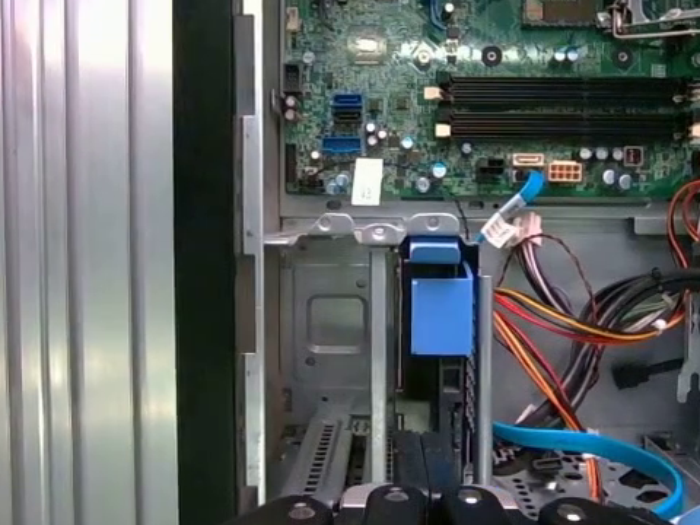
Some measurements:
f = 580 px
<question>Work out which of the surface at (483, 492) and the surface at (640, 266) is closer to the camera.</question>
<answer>the surface at (483, 492)</answer>
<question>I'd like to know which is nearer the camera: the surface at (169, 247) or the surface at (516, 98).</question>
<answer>the surface at (516, 98)</answer>
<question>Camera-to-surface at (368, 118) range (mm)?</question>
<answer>roughly 326 mm</answer>
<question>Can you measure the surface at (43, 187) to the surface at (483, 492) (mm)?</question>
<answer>roughly 341 mm</answer>
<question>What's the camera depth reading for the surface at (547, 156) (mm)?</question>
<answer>roughly 318 mm</answer>
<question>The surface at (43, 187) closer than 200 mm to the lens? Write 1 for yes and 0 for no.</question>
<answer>0</answer>
